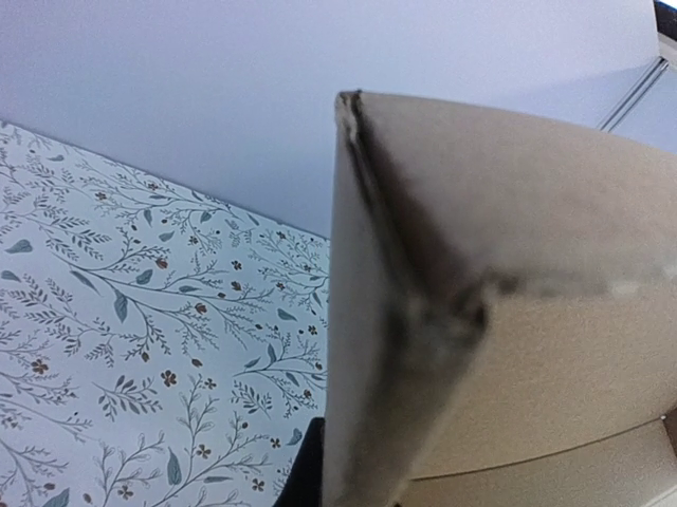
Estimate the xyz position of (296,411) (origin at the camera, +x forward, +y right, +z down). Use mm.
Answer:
(388, -45, 190)

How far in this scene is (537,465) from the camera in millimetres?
156

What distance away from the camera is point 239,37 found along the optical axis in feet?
1.322

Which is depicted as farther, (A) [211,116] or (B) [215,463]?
(A) [211,116]

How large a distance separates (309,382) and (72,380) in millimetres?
280

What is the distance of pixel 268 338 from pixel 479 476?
33.0 centimetres

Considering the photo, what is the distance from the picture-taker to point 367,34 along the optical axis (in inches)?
17.68

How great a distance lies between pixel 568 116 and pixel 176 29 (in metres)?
0.803

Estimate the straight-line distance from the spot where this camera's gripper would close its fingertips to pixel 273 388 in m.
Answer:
0.326

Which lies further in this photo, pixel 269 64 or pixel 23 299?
pixel 269 64

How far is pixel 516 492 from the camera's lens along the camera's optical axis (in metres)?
0.149

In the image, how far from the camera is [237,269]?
492mm

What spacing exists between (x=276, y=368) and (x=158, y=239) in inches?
8.74

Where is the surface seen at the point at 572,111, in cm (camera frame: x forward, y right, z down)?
(67.0, 54.9, -31.6)

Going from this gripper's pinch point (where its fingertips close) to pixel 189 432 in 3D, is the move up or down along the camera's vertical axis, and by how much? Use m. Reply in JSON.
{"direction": "down", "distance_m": 0.119}

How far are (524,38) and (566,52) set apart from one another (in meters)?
0.131

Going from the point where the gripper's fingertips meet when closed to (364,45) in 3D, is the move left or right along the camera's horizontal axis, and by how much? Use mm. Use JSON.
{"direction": "right", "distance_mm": 42}

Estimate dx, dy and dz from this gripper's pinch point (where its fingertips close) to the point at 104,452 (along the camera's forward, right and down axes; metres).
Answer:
(0.127, -0.189, 0.114)

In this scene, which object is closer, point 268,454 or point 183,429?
point 183,429

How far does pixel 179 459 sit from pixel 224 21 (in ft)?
1.604

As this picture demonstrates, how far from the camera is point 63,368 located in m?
0.243

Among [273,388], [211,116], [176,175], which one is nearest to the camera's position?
[273,388]

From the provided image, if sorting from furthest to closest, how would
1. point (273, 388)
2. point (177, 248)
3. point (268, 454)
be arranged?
point (177, 248)
point (273, 388)
point (268, 454)

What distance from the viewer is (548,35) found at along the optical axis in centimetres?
50.7

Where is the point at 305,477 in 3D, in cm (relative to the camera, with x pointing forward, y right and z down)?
(6.7, -0.6, 5.0)

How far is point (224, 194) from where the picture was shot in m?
0.579

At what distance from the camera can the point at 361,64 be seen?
0.484 metres
